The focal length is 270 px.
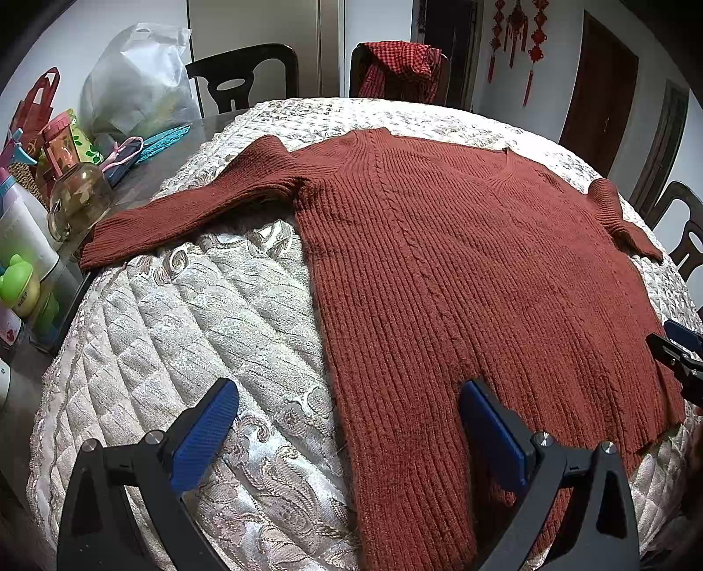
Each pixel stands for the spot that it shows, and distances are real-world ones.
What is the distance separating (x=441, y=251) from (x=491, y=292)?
0.133ft

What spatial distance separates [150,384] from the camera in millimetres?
110

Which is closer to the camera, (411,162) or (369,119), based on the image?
(411,162)

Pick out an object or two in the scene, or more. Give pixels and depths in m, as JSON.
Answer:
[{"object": "rust sweater", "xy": [462, 264], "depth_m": 0.154}, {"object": "quilted cover", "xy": [185, 316], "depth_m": 0.137}]

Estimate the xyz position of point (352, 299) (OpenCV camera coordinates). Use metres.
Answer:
(0.002, -0.001, 0.135)

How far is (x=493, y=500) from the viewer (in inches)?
2.94

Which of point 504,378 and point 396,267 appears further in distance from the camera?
point 396,267

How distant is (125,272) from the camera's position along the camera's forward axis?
0.158 meters

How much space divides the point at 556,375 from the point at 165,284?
0.789ft

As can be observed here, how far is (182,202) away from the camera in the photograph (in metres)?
0.196

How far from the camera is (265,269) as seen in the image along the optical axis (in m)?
0.160

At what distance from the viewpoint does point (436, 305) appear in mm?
134

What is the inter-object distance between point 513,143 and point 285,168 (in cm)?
43.4

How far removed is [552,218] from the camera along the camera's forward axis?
0.653 ft

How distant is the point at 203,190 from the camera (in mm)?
207

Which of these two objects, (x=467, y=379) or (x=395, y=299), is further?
(x=395, y=299)

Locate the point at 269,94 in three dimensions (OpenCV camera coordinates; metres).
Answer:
(-0.226, -0.604, 0.594)

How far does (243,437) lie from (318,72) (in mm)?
1168
